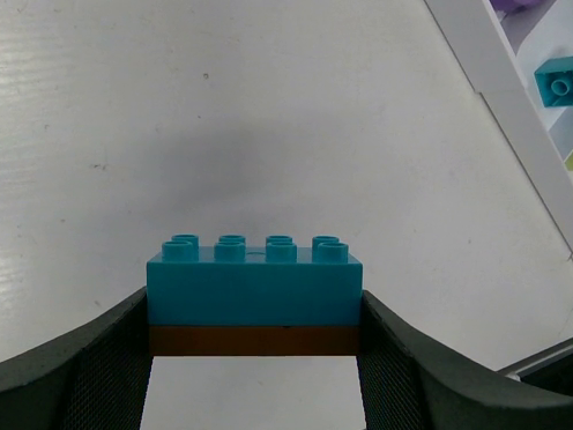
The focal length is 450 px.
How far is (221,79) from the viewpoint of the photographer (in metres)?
0.259

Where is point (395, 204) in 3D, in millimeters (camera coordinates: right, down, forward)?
(78, -8, 329)

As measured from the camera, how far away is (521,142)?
35.3 cm

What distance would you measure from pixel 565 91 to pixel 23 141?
0.367m

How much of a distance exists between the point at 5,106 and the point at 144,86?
0.223 feet

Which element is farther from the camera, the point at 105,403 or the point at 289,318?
the point at 289,318

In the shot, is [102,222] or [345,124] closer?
[102,222]

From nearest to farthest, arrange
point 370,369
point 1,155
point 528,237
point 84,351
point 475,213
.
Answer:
point 84,351, point 370,369, point 1,155, point 475,213, point 528,237

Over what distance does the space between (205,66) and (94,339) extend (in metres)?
0.193

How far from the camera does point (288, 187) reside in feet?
0.951

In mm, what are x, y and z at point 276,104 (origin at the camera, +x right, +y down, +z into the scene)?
(-6, -66, 276)

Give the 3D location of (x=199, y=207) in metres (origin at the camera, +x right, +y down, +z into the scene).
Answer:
(-0.052, -0.004, 0.267)

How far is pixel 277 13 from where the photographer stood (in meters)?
0.266

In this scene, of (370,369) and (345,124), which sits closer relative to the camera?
(370,369)

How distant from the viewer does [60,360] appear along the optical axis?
0.083 m

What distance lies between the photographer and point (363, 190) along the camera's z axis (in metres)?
0.315

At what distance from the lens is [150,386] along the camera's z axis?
275mm

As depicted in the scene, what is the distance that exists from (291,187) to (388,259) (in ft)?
0.324

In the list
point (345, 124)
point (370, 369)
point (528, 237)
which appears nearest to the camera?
point (370, 369)

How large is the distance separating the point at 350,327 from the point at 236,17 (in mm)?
193

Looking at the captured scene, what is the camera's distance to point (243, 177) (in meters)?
0.275

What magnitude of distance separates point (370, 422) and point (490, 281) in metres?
0.308

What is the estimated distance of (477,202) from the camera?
1.192ft
